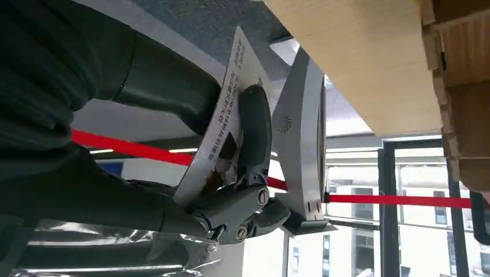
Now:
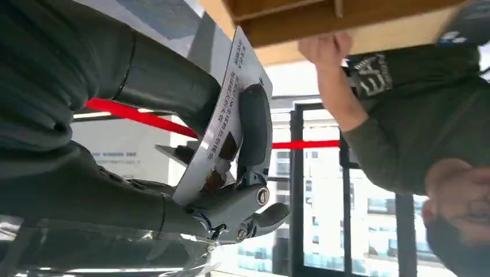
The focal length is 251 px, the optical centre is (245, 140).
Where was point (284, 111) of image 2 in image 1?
[370, 149]
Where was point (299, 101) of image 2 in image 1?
[389, 138]
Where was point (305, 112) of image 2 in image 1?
[397, 150]
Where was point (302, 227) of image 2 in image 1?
out of view
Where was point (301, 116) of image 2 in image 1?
[391, 154]
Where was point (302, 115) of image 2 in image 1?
[393, 153]
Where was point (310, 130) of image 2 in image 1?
[404, 169]
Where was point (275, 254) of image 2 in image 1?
out of view
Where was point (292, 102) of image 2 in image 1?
[380, 140]
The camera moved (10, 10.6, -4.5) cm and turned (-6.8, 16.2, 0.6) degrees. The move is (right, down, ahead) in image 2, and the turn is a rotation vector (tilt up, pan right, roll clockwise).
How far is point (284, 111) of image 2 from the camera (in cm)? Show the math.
In image 1: (370, 149)
Lens distortion: small
Without the rotation = (370, 149) rotated by (6.8, -16.2, -0.6) degrees = (291, 119)
Disparity in y = 119 − 111 = 8 px, too small to triangulate
Depth by eye ≈ 345.3 cm
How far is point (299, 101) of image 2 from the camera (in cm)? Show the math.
In image 1: (389, 138)
Lens distortion: small
Without the rotation = (389, 138) rotated by (6.8, -16.2, -0.6) degrees = (306, 109)
Disparity in y = 109 − 101 = 8 px, too small to triangulate
Depth by eye ≈ 335.0 cm
